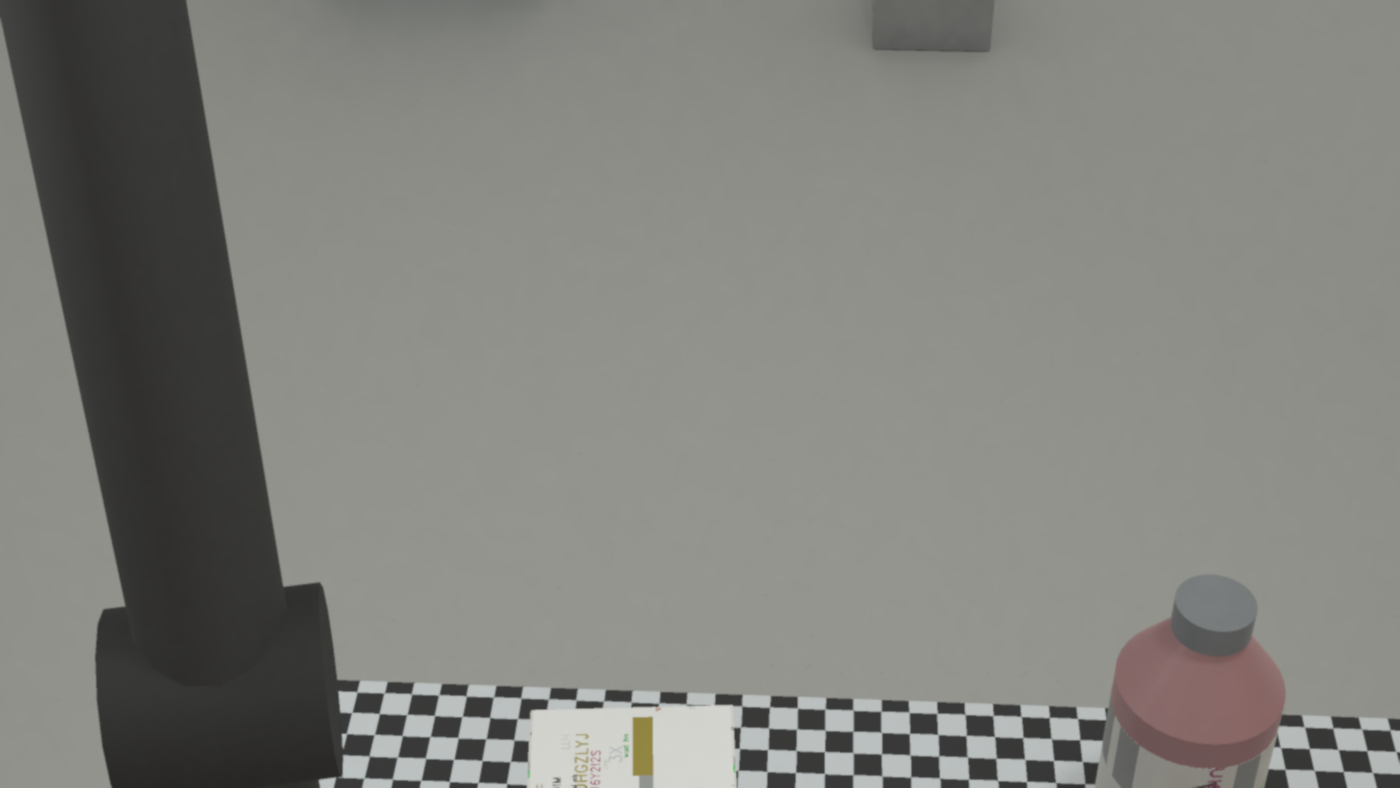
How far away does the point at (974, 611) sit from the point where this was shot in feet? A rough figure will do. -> About 6 ft from the camera.
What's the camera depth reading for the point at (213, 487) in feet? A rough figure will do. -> Estimated at 2 ft.
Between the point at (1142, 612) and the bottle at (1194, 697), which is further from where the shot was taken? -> The point at (1142, 612), it's more distant.
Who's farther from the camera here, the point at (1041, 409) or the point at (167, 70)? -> I think the point at (1041, 409).
